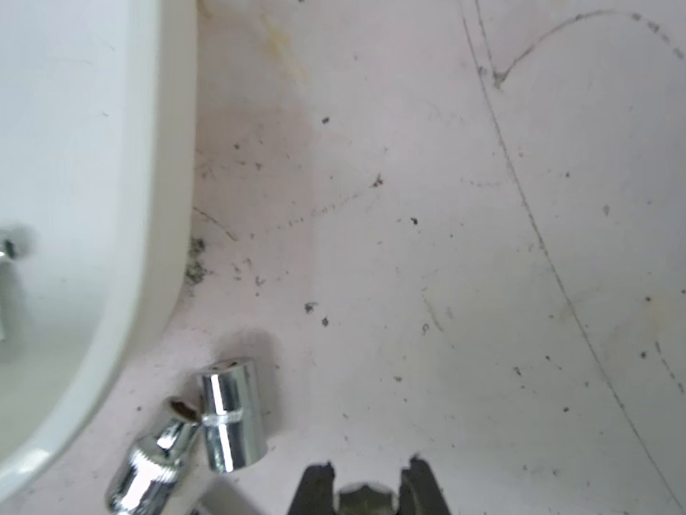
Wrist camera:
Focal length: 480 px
[request] I'm about to grab the shiny socket at x=231, y=404. How wide is it?
[reply] ~0.7 inches
[request] Need depth of the shiny socket at x=231, y=404 from the camera.
[reply] ~5.4 inches
